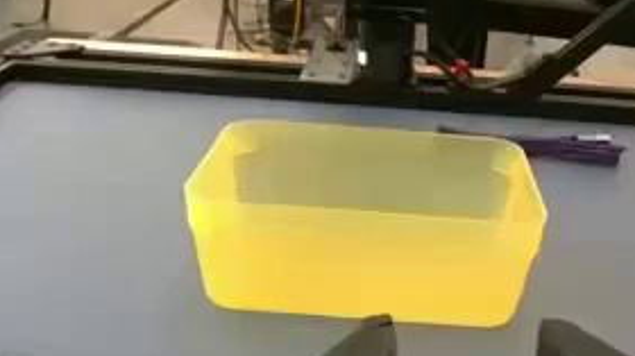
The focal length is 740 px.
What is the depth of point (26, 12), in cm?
347.8
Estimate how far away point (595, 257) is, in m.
0.502
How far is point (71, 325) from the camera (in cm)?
39.3
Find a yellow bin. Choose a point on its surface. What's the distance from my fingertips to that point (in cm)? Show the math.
Where the fingertips would meet: at (471, 348), depth ≈ 11.0 cm
Yellow bin: at (359, 223), depth ≈ 38.3 cm
Forward = object depth - fingertip depth = 38.3 - 11.0 = 27.3 cm
Right of the fingertips ≈ -3.3 cm
Down from the fingertips ≈ -1.7 cm
Total distance = √(forward² + right² + down²) = √(27.3² + (-3.3)² + (-1.7)²) = 27.6 cm
